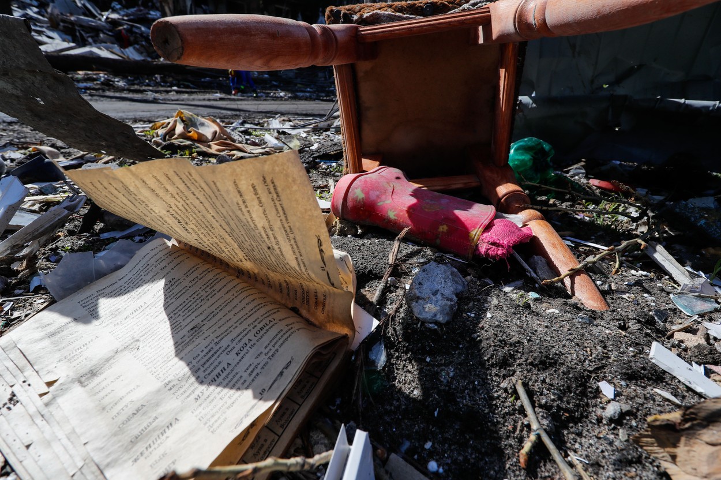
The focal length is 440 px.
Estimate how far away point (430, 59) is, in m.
0.565
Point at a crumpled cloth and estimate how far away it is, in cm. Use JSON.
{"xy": [203, 136], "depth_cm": 93.5}
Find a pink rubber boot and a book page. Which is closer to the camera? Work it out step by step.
Pink rubber boot: pixel (424, 214), depth: about 44.6 cm
Book page: pixel (239, 222), depth: about 29.2 cm
Depths: 29.2 < 44.6
Closer to the camera: book page
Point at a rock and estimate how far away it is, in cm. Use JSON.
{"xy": [435, 292], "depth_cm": 34.8}
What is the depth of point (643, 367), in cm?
29.9
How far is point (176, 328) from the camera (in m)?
0.315
